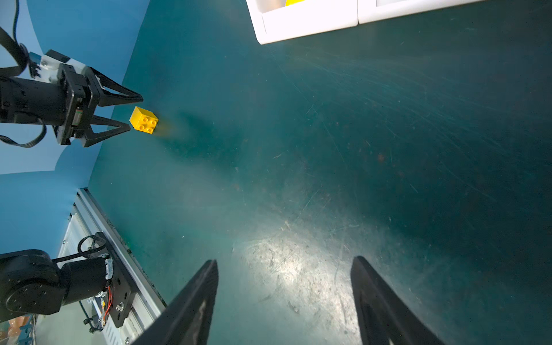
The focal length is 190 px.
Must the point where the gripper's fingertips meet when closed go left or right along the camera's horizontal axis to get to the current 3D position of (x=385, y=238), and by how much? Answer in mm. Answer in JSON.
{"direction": "right", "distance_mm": 91}

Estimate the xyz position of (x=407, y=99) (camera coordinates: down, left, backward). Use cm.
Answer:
(-5.7, -12.2, -17.8)

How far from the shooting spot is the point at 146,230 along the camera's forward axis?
351 mm

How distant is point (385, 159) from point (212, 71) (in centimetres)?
29.9

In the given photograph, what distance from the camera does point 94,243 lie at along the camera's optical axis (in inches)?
16.16

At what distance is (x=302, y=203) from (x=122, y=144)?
0.477m

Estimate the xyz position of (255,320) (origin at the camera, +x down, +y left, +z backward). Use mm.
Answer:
(161, 22, -216)

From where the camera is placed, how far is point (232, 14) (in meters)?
0.331

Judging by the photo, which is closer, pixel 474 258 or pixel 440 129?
pixel 474 258

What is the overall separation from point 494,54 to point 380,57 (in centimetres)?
8.2

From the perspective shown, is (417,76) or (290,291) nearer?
(417,76)

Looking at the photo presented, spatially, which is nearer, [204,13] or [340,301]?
[340,301]

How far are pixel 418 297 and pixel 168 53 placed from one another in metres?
0.544

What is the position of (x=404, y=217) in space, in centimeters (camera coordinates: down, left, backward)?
(4.1, -11.0, -16.4)

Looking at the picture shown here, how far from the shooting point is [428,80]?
171mm

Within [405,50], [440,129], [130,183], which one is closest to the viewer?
[440,129]

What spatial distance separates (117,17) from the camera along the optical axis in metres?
0.493

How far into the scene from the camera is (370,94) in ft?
0.637

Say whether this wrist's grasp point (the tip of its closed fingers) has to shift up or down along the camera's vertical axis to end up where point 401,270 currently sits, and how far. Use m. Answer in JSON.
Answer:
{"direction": "down", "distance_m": 0.029}

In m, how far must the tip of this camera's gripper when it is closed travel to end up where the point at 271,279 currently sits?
0.137

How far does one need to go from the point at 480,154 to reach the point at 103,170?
0.685 meters

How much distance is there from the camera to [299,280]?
198mm

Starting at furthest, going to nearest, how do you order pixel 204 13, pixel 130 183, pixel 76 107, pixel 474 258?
pixel 130 183, pixel 204 13, pixel 76 107, pixel 474 258

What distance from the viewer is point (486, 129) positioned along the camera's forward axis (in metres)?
0.147

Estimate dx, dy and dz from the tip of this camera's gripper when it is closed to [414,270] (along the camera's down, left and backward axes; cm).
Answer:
(2.8, -10.6, -6.0)

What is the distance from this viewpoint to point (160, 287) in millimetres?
305

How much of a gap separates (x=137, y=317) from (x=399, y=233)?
408 mm
